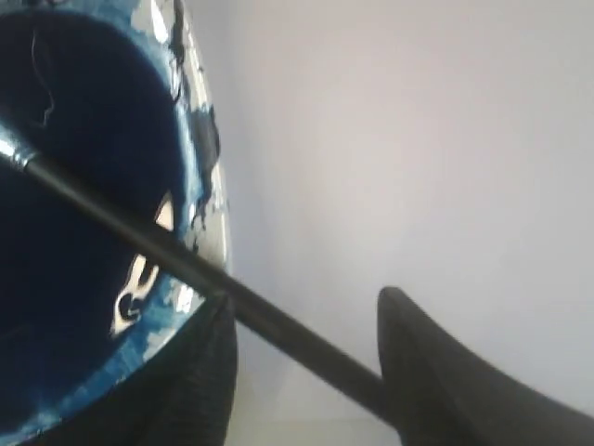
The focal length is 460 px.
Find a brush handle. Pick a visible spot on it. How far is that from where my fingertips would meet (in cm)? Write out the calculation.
Where the fingertips would meet: at (301, 331), depth ~ 12.0 cm
Brush handle: at (149, 239), depth ~ 18.4 cm
Forward = object depth - fingertip depth = 18.4 - 12.0 = 6.4 cm
Right of the fingertips ~ -6.0 cm
Down from the fingertips ~ -1.9 cm
Distance = sqrt(forward**2 + right**2 + down**2) = sqrt(6.4**2 + (-6.0)**2 + (-1.9)**2) = 9.0 cm
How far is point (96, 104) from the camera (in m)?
0.225
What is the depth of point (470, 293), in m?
0.179
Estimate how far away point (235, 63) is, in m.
0.226
